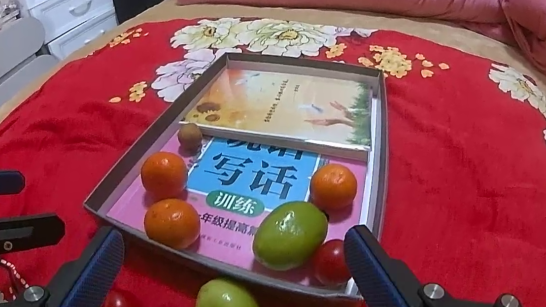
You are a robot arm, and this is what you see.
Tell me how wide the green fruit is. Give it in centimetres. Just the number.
4.0

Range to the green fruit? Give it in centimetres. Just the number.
18.3

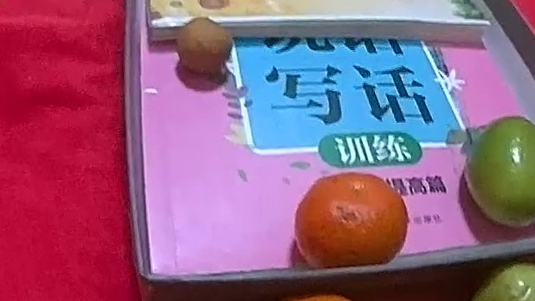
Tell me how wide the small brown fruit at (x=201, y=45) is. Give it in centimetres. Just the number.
2.6

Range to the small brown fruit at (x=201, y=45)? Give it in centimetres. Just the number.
23.4

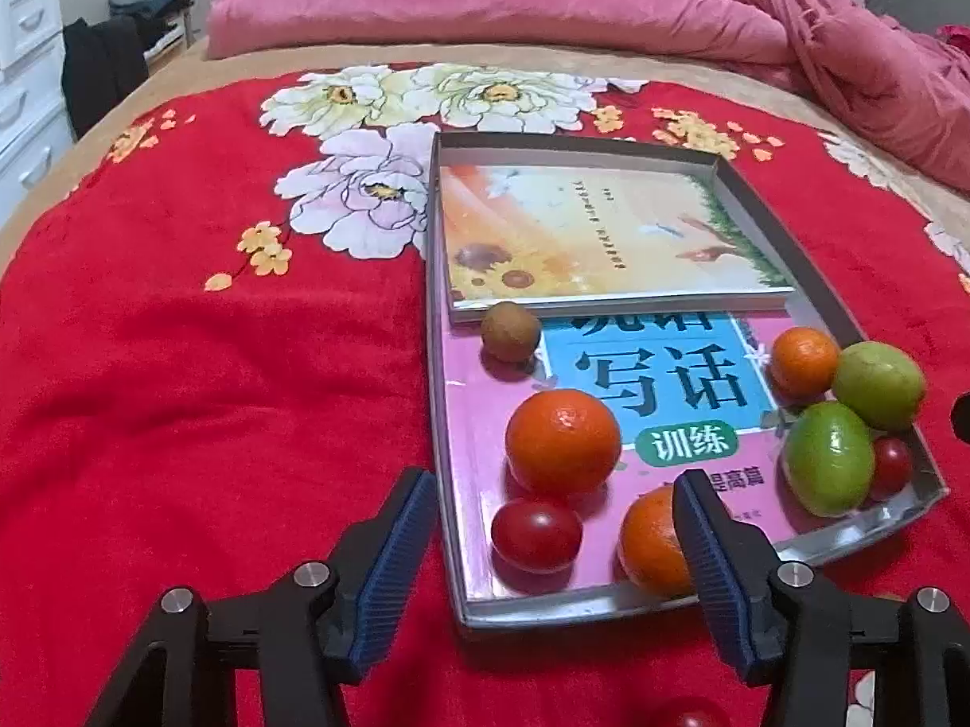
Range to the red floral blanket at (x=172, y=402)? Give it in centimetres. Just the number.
17.8

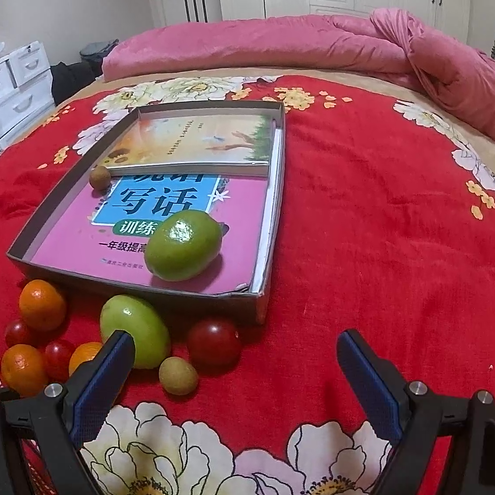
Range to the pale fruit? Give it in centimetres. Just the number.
13.8

